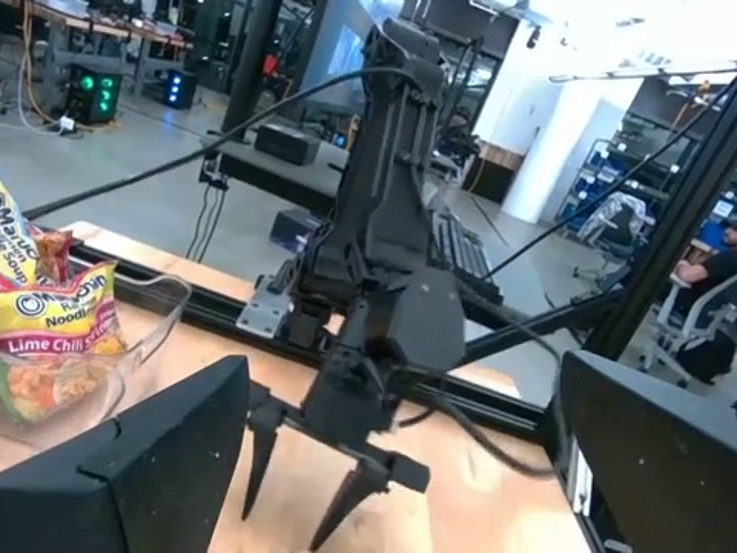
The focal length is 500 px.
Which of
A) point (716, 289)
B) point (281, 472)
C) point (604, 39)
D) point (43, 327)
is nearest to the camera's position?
point (43, 327)

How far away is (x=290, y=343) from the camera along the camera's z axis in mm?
629

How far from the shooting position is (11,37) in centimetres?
392.9

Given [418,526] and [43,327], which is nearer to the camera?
[43,327]

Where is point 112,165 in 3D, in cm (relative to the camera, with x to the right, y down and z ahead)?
(-185.9, -80.8, 355.4)

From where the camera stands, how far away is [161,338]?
0.440 metres

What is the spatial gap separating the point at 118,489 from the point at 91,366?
1.297 ft

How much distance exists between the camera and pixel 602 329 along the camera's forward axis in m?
0.608

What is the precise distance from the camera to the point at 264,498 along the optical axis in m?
0.419

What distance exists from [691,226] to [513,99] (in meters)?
5.123

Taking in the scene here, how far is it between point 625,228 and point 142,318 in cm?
540.3

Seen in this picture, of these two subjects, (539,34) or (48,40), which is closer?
(48,40)

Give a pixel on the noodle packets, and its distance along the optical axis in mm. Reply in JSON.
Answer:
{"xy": [6, 298], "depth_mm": 370}

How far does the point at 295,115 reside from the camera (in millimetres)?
1006

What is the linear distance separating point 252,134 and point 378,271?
755 mm

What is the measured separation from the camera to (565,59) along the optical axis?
4.980m

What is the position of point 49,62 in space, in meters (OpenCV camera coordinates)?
(-2.609, -1.753, 3.978)

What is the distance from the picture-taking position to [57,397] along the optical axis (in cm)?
39.4
